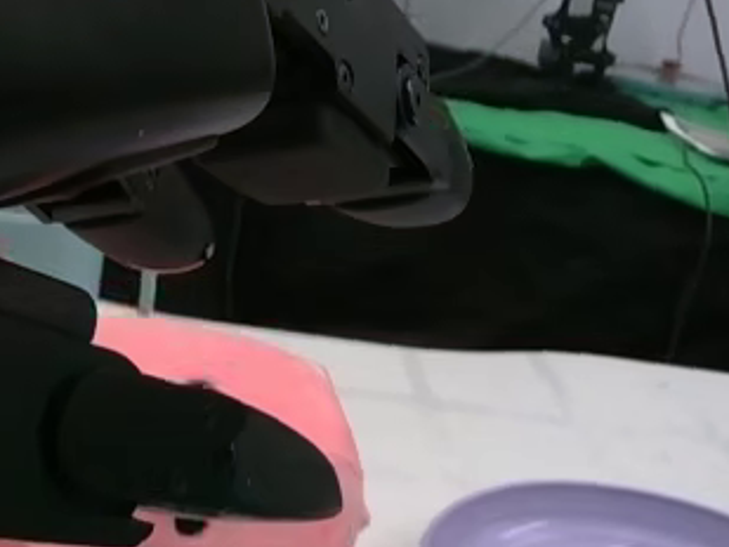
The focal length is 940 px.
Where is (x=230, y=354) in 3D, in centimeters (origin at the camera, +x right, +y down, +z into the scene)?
(-4.2, 2.5, 28.8)

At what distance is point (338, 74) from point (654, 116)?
122.8cm

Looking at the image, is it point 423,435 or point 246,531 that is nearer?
point 246,531

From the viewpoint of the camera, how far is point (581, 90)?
135.3 cm

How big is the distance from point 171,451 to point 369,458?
37.2cm

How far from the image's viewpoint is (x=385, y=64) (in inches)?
5.47

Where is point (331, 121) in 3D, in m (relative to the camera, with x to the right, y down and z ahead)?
(-0.005, -0.020, 0.128)

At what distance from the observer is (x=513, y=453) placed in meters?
0.51

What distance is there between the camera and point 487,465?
0.49 metres

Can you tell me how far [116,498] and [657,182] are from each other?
91.5 centimetres

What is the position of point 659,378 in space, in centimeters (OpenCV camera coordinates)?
(20.8, 7.5, 67.6)

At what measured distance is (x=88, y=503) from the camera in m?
0.10

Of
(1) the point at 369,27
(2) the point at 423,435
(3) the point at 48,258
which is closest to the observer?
(1) the point at 369,27

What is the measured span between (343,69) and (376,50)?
0.040 feet

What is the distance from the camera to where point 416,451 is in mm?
492

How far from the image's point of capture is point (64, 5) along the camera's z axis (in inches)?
2.70

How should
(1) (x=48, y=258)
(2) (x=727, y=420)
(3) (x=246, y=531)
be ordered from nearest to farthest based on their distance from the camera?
(3) (x=246, y=531) < (1) (x=48, y=258) < (2) (x=727, y=420)

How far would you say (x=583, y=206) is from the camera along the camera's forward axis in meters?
0.97

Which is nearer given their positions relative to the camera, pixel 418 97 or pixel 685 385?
pixel 418 97

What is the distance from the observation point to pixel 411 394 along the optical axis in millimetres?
565

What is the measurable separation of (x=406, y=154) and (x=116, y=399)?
6.0 cm

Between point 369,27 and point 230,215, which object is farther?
point 230,215
